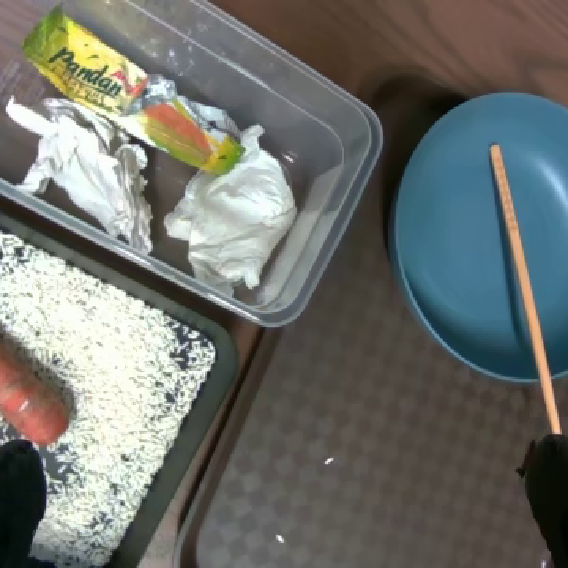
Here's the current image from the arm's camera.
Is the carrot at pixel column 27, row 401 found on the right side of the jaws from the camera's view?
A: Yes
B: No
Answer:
B
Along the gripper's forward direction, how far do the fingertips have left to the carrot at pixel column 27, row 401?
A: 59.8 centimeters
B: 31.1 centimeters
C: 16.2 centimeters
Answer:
C
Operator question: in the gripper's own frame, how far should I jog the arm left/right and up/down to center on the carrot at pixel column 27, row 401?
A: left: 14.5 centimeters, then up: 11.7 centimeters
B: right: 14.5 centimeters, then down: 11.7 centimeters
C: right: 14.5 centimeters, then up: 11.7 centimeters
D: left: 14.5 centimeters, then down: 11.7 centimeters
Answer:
D
